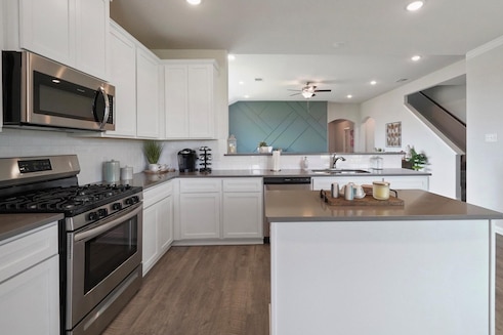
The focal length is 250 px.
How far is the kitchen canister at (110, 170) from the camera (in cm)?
241.4
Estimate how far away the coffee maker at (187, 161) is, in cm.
335.1
